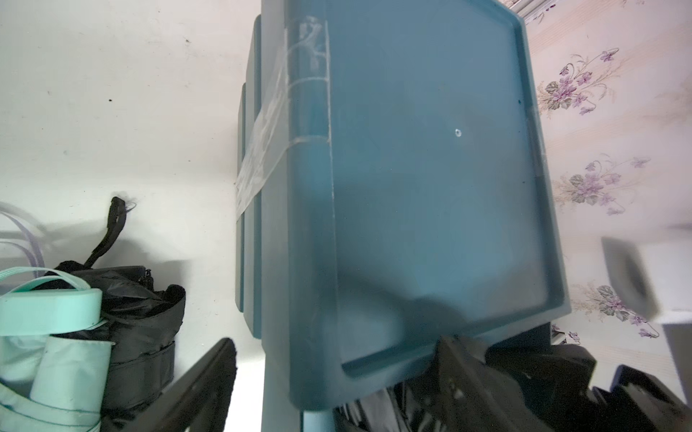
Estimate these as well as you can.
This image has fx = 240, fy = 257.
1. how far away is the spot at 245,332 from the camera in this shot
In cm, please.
27.5cm
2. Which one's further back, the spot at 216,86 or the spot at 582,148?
the spot at 582,148
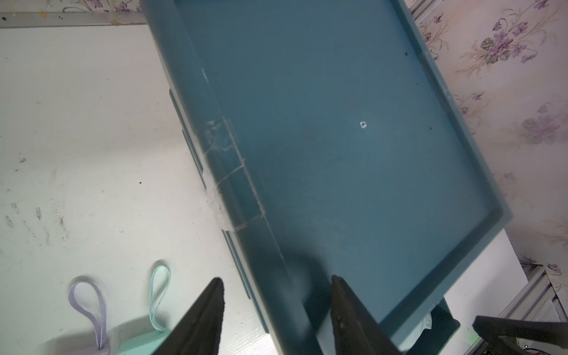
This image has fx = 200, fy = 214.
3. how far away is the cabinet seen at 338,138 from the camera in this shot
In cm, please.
11.9cm
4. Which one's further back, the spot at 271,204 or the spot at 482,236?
the spot at 482,236
